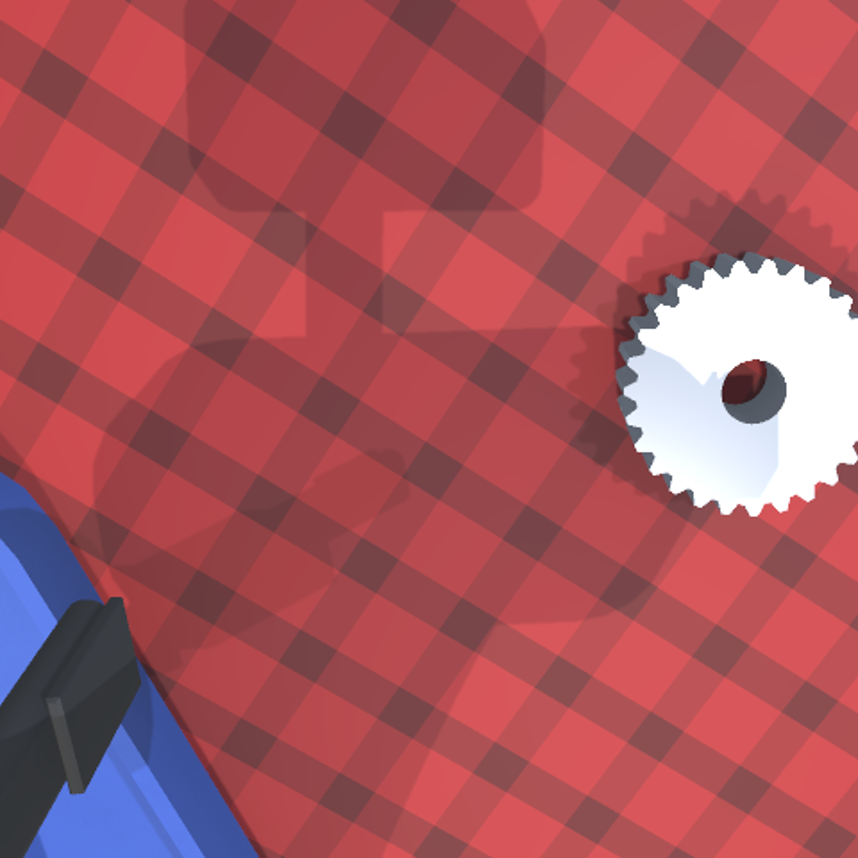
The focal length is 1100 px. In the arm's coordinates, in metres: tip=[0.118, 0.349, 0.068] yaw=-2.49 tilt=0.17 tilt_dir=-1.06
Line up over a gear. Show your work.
Gear: at (792, 397)
Where the gripper would land: (530, 387)
Gap right in the image ≈ 0.054 m
Gap up in the image ≈ -0.001 m
Image right, in the arm's axes = (cos(yaw), sin(yaw)) = (cos(-2.49), sin(-2.49)) = (-0.795, -0.606)
Image up, in the arm's axes = (-sin(yaw), cos(yaw)) = (0.606, -0.795)
Move = gap right · image right + gap up · image up = 0.054 · (-0.795, -0.606) + (-0.001) · (0.606, -0.795) = (-0.044, -0.032) m
Goal = tip + move = (0.118, 0.349) + (-0.044, -0.032) = (0.074, 0.317) m
Distance to move = √((-0.044)² + (-0.032)²) = 0.054 m
Already lined up (within 0.02 m)? 0.054 ≥ 0.02, so no
